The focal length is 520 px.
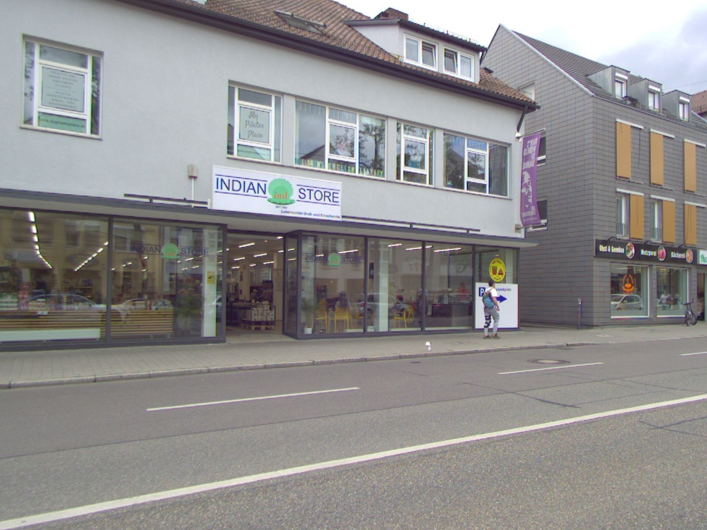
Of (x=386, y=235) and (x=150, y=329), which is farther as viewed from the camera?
(x=386, y=235)

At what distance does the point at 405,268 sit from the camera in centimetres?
2149

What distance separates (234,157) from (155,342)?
4.92 m

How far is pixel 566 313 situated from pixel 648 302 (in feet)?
14.1

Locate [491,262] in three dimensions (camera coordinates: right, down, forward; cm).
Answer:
(492, -8, 1853)

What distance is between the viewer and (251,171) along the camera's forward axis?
12.8 m

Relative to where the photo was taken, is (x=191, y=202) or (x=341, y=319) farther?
(x=341, y=319)

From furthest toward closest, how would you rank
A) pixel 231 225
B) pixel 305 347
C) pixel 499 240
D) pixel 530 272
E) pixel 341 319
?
pixel 530 272 > pixel 499 240 > pixel 341 319 > pixel 231 225 > pixel 305 347

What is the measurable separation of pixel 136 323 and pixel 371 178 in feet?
25.2

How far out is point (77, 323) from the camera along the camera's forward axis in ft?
40.6

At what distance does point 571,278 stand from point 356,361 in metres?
14.2

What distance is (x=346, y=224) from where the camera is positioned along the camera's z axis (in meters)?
14.3

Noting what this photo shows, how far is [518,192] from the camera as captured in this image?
18488 mm

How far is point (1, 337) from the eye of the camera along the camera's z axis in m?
11.1

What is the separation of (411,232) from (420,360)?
6270mm

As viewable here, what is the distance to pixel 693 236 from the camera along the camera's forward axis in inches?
975

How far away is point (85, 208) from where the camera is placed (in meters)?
11.9

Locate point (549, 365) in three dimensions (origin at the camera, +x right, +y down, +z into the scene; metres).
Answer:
(3.64, 1.80, 9.61)

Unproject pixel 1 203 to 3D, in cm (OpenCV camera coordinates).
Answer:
(-748, -125, 1111)

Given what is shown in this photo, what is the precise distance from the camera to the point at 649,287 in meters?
22.8

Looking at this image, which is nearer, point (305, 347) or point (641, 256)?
point (305, 347)

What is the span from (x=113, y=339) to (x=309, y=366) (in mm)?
5231

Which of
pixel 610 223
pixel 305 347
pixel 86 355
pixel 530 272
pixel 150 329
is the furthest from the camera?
pixel 530 272
